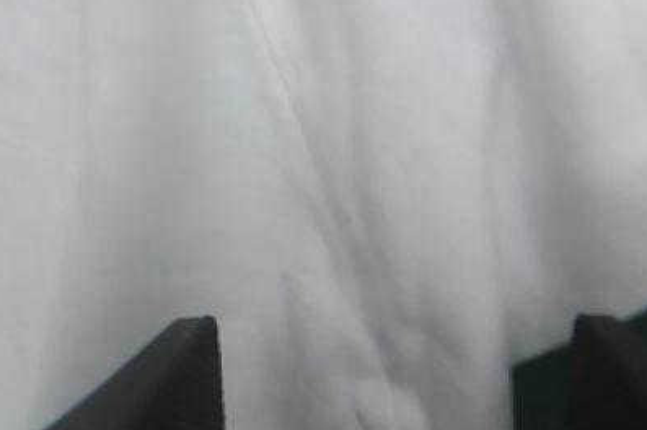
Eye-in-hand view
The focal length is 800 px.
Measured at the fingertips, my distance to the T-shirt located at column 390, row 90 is 4.5 centimeters.
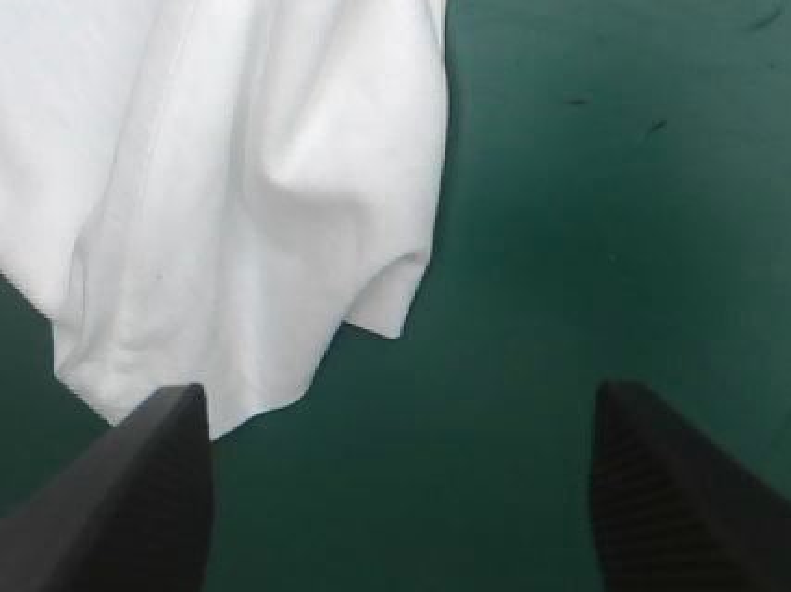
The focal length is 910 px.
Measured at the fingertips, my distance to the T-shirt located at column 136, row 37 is 15.0 centimeters.
